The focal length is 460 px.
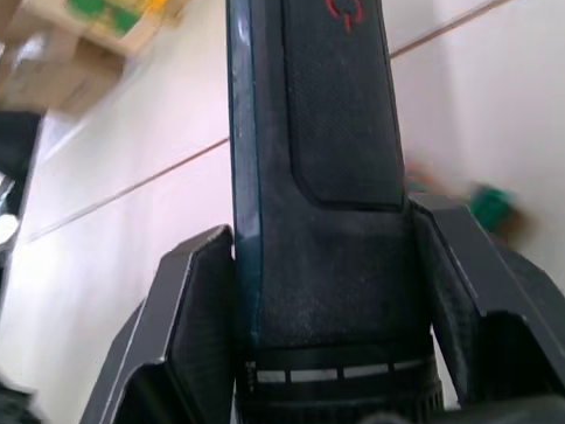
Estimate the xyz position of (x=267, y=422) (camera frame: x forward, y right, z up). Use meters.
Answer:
(0.074, -0.002, -0.034)

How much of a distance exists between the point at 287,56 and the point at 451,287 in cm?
5.1

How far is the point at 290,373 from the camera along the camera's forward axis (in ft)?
0.247

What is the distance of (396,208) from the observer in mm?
82

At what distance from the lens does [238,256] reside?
8.3 centimetres

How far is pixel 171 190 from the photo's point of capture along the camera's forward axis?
37.4cm

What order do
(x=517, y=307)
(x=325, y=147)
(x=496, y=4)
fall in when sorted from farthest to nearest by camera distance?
(x=496, y=4) > (x=325, y=147) > (x=517, y=307)

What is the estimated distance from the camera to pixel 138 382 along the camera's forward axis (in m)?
0.061

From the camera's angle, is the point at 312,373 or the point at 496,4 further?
the point at 496,4

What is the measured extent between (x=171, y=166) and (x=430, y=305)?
33.5 centimetres

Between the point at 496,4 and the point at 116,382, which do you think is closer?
the point at 116,382

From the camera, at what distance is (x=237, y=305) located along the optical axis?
8.3 centimetres

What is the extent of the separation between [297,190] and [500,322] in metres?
0.038

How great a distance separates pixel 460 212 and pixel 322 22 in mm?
46

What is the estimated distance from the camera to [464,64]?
21.4 cm

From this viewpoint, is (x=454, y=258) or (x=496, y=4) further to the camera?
(x=496, y=4)

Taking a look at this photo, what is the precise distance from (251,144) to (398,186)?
2.8cm

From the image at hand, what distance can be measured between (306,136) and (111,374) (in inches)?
1.96

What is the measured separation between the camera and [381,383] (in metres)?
0.074

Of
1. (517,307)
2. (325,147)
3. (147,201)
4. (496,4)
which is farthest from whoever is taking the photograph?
(147,201)

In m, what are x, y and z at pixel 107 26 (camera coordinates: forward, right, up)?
(0.483, -0.187, 0.199)

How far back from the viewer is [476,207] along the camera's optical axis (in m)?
0.168

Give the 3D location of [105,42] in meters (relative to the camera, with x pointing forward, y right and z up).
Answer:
(0.513, -0.201, 0.192)
